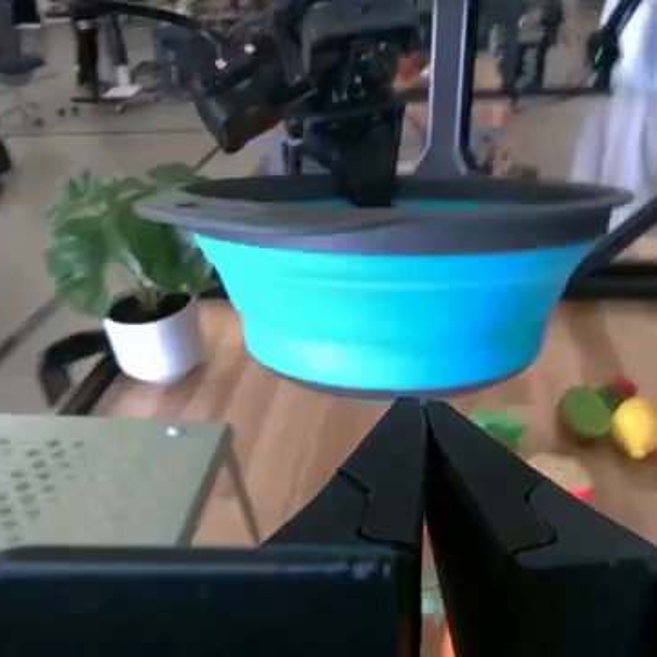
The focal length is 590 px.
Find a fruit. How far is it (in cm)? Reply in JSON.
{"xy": [639, 431], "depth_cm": 49.2}
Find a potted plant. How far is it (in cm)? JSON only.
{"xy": [112, 247], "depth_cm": 50.7}
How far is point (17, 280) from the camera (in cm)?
318.4
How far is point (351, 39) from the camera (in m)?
0.29
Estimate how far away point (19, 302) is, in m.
2.97
